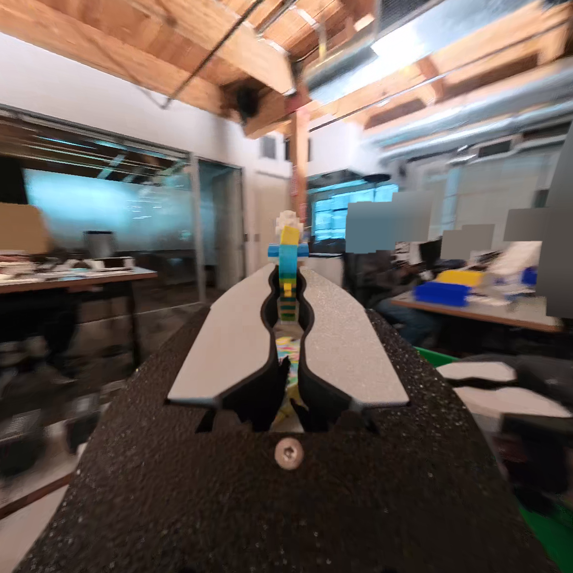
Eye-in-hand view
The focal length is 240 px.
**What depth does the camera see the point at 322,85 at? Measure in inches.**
The point at 322,85 lies at roughly 96.8 in from the camera.

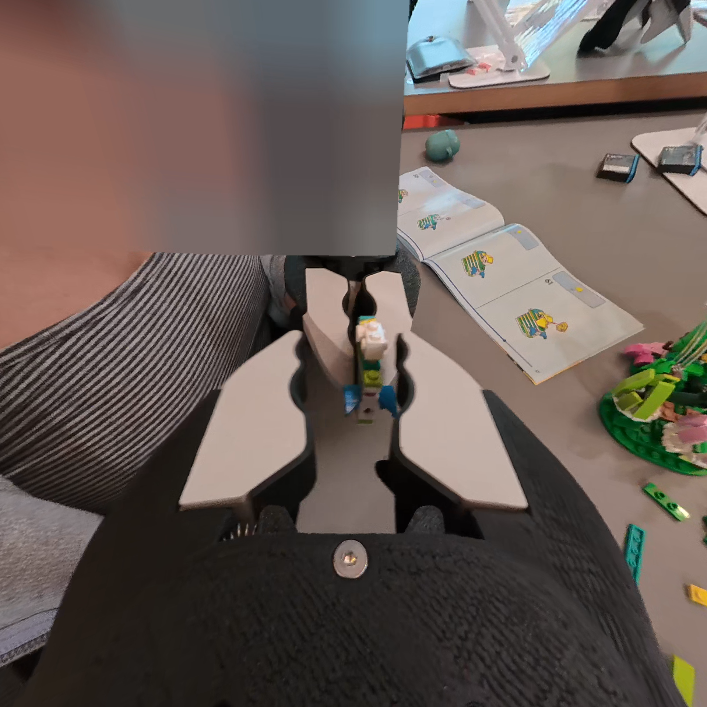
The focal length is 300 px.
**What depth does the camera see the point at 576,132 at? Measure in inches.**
The point at 576,132 lies at roughly 19.3 in from the camera.

